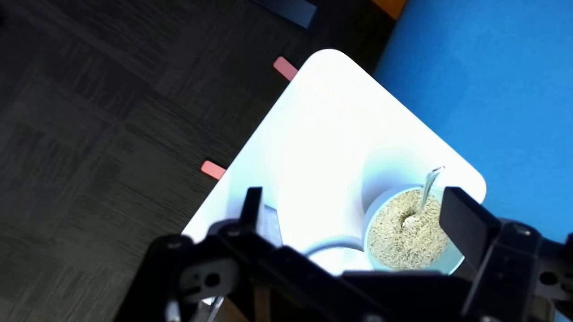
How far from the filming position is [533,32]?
66.2 cm

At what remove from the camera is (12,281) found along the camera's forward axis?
1.088 m

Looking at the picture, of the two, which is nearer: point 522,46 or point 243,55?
point 522,46

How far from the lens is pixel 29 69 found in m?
0.958

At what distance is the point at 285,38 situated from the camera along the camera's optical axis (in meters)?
1.028

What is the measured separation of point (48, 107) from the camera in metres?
0.986

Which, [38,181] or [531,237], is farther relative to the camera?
[38,181]

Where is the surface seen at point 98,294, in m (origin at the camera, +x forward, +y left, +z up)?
(1.132, 0.657, -0.457)

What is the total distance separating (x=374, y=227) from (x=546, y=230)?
58.4cm

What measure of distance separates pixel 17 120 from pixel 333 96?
1.018m

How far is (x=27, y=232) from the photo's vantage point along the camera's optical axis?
41.66 inches

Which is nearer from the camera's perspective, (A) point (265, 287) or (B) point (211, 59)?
(A) point (265, 287)

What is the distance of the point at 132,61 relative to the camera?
988 mm

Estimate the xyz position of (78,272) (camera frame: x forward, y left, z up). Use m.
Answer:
(1.105, 0.709, -0.369)

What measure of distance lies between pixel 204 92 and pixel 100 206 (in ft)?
1.647

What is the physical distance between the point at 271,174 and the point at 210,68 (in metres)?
0.664

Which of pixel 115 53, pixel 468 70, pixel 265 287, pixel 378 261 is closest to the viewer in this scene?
pixel 265 287

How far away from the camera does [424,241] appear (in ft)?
1.578

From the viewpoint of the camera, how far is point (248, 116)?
1054mm

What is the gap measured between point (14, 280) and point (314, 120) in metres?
1.218

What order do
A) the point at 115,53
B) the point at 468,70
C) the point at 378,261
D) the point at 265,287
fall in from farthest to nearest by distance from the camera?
1. the point at 115,53
2. the point at 468,70
3. the point at 378,261
4. the point at 265,287

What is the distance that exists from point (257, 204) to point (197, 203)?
39.61 inches

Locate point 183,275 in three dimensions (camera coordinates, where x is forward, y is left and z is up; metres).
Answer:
(0.095, 0.031, -0.033)
